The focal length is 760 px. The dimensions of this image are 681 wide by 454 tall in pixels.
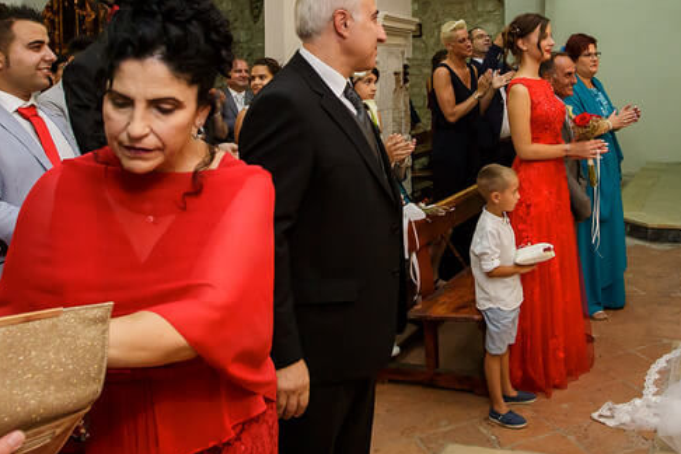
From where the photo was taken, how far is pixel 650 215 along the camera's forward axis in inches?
280

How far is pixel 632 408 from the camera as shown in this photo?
134 inches

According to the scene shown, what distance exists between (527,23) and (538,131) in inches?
21.4

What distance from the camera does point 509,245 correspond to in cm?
333

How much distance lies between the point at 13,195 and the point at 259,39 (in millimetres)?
11495

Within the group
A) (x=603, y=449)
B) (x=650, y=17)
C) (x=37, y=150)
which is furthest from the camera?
(x=650, y=17)

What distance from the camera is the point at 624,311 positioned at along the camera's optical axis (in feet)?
16.0

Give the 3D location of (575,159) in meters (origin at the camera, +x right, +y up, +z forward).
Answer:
(1.30, 0.37, 4.06)

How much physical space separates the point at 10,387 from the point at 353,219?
113 cm

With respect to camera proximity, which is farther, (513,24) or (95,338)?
(513,24)

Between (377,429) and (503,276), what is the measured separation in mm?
892

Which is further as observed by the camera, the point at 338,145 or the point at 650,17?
the point at 650,17

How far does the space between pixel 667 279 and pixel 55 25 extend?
26.5ft

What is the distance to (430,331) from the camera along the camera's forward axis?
3.88m

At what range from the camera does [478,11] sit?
11661 millimetres

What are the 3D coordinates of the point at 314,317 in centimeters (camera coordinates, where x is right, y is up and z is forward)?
(-6, -23, 210)

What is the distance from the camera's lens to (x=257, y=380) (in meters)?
1.49

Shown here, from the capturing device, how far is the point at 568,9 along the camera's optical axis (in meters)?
10.5

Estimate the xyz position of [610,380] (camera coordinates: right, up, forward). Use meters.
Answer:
(1.37, -0.78, 3.83)

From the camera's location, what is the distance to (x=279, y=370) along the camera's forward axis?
184cm

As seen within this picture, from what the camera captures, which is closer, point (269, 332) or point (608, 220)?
point (269, 332)

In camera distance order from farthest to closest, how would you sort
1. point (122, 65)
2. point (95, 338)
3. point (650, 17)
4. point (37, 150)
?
point (650, 17) > point (37, 150) > point (122, 65) > point (95, 338)

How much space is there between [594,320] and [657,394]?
1.19 m
